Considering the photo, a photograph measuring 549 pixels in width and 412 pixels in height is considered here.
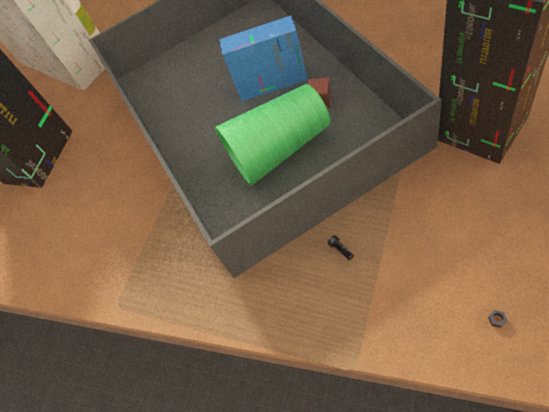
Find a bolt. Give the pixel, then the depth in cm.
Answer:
(340, 247), 48.8 cm

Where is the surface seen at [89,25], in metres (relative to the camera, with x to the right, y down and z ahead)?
(-0.283, -0.276, 0.753)

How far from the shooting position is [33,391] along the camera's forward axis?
3.947 ft

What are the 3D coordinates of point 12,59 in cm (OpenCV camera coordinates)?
(-42.7, -23.8, 80.1)

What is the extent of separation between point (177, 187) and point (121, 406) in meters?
0.845

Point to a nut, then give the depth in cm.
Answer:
(499,314), 42.8 cm

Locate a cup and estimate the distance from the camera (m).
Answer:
(273, 131), 0.511 m

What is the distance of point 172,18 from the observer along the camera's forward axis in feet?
2.257

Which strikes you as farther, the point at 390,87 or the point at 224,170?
the point at 224,170

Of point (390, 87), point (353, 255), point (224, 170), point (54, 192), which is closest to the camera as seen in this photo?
point (353, 255)

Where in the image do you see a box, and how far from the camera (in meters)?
(264, 58), 0.583 meters

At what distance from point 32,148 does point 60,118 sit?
0.063 metres

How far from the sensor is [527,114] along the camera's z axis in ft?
1.678

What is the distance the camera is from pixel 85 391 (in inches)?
46.18

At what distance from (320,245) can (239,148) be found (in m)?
0.129

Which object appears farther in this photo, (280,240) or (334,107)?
(334,107)

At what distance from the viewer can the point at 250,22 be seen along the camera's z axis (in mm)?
709

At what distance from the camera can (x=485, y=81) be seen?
432 millimetres

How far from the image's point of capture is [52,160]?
0.648m

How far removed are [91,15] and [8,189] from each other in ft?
1.124

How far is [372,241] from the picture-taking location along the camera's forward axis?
49.4 cm
